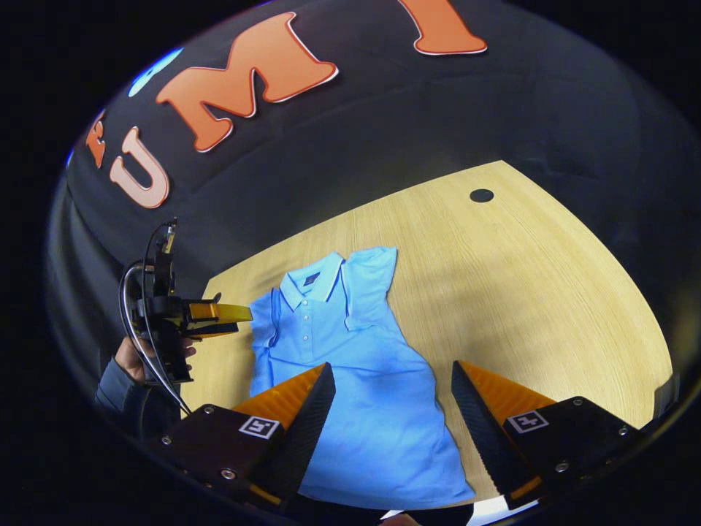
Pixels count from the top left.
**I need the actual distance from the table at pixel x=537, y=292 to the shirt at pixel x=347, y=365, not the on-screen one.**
Around 11.8 inches, point to point.

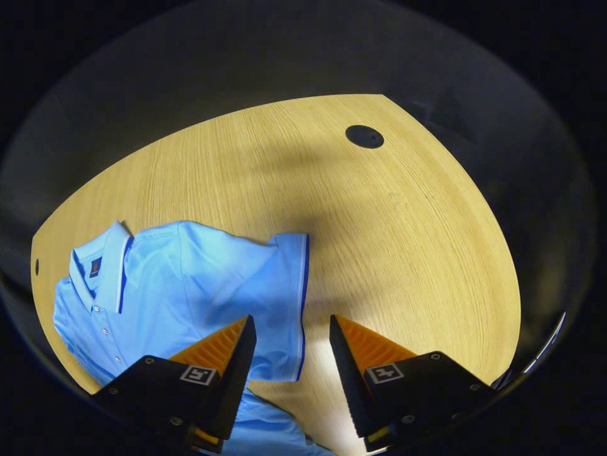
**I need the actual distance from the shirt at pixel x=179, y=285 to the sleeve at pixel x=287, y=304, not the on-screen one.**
Around 3.9 inches, point to point.

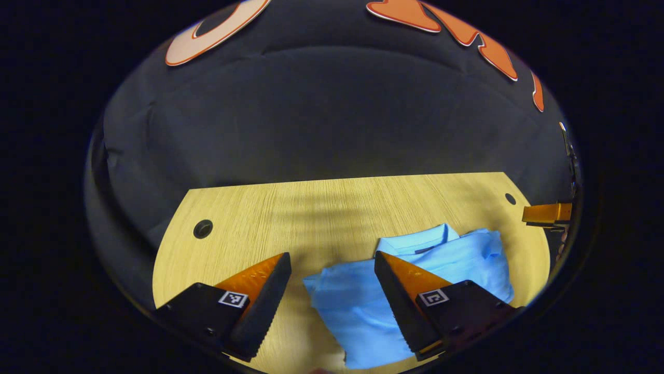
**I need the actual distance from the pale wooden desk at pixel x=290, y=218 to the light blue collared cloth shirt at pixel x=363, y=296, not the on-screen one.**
Around 8.1 inches, point to point.

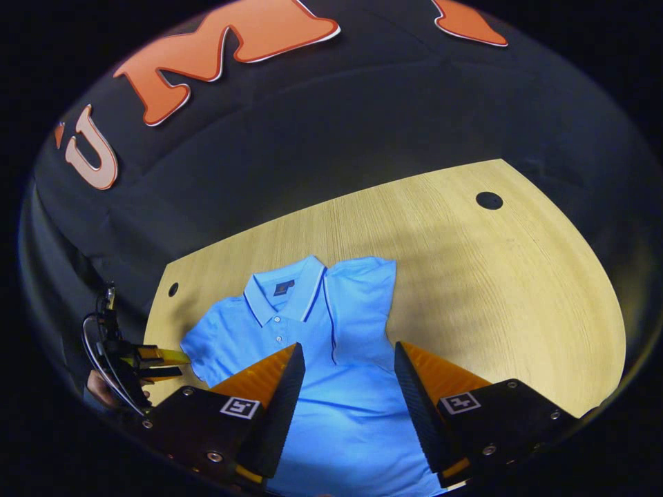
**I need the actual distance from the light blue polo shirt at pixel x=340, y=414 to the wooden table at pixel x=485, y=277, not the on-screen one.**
Around 11.1 inches, point to point.

